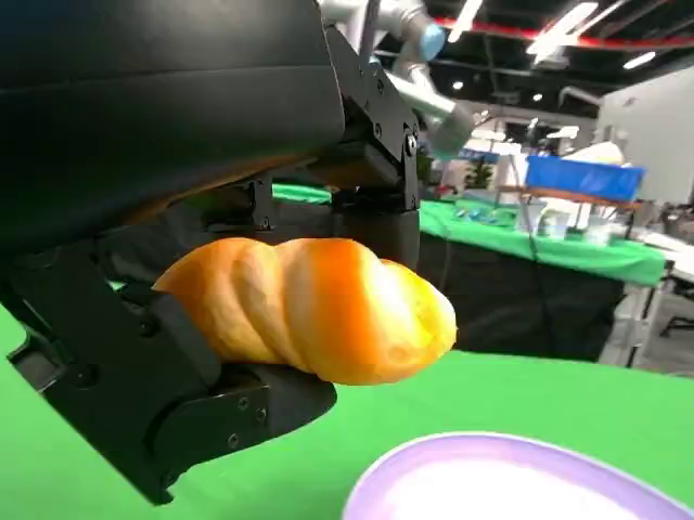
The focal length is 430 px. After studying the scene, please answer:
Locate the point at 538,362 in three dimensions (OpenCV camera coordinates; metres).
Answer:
(0.197, 0.107, 0.451)

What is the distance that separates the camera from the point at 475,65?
5286mm

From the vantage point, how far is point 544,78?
211.59 inches

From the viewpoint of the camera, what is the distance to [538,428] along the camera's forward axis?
324 mm

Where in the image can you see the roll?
(315, 308)

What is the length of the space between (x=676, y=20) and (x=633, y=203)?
560.4 centimetres

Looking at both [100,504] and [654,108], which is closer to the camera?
[100,504]

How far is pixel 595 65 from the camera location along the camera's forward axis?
5309 millimetres

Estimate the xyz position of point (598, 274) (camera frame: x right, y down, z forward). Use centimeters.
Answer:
(49.7, 2.6, 86.0)

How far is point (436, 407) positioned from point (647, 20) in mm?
6401

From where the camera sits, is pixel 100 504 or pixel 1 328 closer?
pixel 100 504

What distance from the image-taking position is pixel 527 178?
0.974 metres

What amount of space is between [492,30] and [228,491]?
604.8 centimetres

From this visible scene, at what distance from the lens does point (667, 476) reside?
0.936 feet

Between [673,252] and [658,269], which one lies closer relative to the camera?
[658,269]

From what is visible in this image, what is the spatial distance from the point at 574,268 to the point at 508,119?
524.8cm

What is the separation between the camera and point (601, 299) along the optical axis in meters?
0.874

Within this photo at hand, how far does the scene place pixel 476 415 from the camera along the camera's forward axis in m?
0.332
